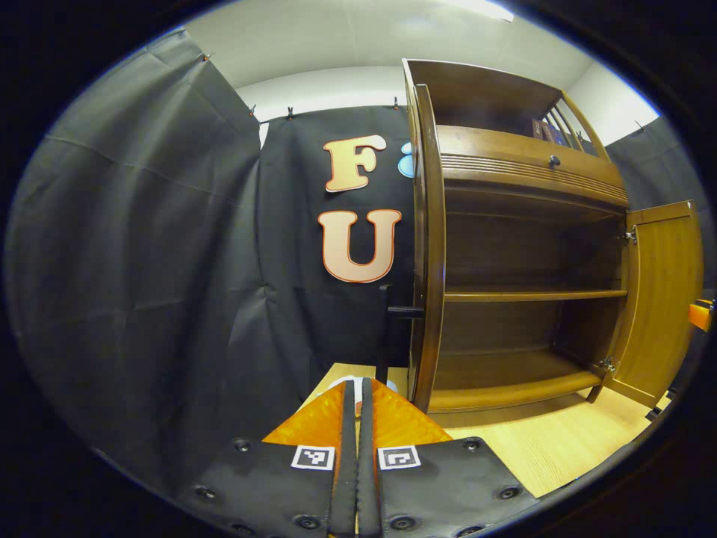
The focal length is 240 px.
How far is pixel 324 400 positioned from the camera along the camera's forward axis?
0.328 feet

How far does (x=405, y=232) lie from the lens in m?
0.35

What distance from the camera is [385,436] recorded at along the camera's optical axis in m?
0.07

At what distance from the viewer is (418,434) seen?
0.07 metres

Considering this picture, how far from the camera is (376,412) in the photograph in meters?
0.08

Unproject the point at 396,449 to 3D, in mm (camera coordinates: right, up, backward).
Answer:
(12, -64, -54)

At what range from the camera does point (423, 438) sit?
6.3cm

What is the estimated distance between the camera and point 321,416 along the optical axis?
8.3cm

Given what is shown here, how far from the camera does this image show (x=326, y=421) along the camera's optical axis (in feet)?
0.26

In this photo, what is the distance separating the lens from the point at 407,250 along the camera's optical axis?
0.36m
